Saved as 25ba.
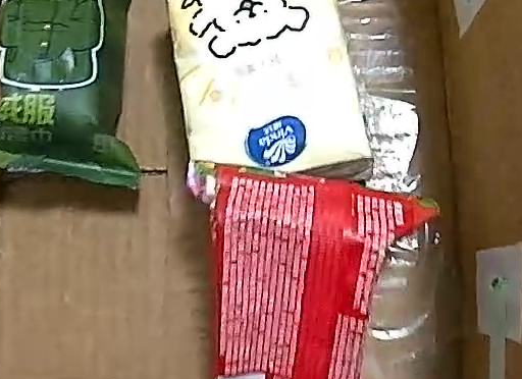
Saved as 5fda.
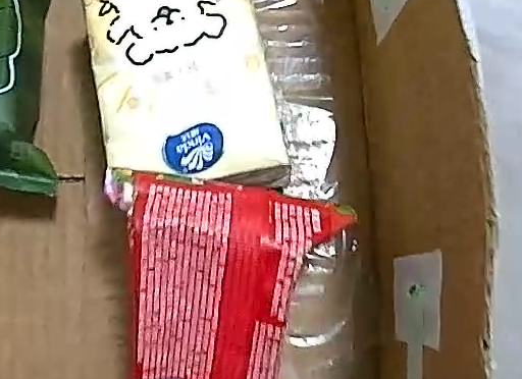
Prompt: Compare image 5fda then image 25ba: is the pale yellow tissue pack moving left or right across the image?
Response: right

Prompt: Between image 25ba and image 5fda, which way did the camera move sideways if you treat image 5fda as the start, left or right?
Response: left

